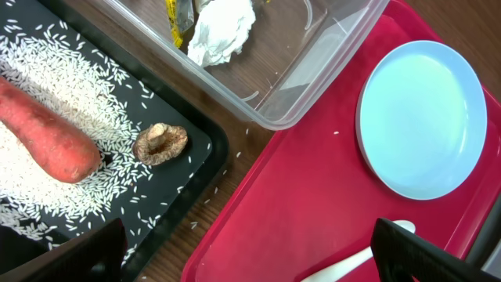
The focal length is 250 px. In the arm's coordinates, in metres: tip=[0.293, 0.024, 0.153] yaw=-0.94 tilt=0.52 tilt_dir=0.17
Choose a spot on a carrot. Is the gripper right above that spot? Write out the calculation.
Carrot: at (63, 150)
Where the gripper would land: (210, 176)
Gap right in the image ≈ -0.112 m
Gap up in the image ≈ 0.026 m
Image right, in the arm's axes = (cos(yaw), sin(yaw)) = (cos(-0.94), sin(-0.94)) = (0.590, -0.808)
Image up, in the arm's axes = (-sin(yaw), cos(yaw)) = (0.808, 0.590)
Move = gap right × image right + gap up × image up = -0.112 × (0.590, -0.808) + 0.026 × (0.808, 0.590) = (-0.045, 0.106) m
Target = tip + move = (0.293, 0.024) + (-0.045, 0.106) = (0.248, 0.130) m
Distance to move = √((-0.045)² + 0.106²) = 0.115 m
Lined up (within 0.02 m)? 0.115 ≥ 0.02, so no
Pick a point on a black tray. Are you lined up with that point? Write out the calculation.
Black tray: at (169, 109)
Where the gripper would land: (210, 176)
Gap right in the image ≈ -0.039 m
Gap up in the image ≈ 0.065 m
Image right, in the arm's axes = (cos(yaw), sin(yaw)) = (cos(-0.94), sin(-0.94)) = (0.590, -0.808)
Image up, in the arm's axes = (-sin(yaw), cos(yaw)) = (0.808, 0.590)
Move = gap right × image right + gap up × image up = -0.039 × (0.590, -0.808) + 0.065 × (0.808, 0.590) = (0.030, 0.070) m
Target = tip + move = (0.293, 0.024) + (0.030, 0.070) = (0.323, 0.094) m
Distance to move = √(0.030² + 0.070²) = 0.076 m
Lined up (within 0.02 m)? 0.076 ≥ 0.02, so no
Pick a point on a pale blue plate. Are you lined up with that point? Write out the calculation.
Pale blue plate: at (421, 114)
Where the gripper would land: (210, 176)
Gap right in the image ≈ 0.261 m
Gap up in the image ≈ 0.072 m
Image right, in the arm's axes = (cos(yaw), sin(yaw)) = (cos(-0.94), sin(-0.94)) = (0.590, -0.808)
Image up, in the arm's axes = (-sin(yaw), cos(yaw)) = (0.808, 0.590)
Move = gap right × image right + gap up × image up = 0.261 × (0.590, -0.808) + 0.072 × (0.808, 0.590) = (0.212, -0.168) m
Target = tip + move = (0.293, 0.024) + (0.212, -0.168) = (0.505, -0.144) m
Distance to move = √(0.212² + (-0.168)²) = 0.270 m
Lined up (within 0.02 m)? 0.270 ≥ 0.02, so no
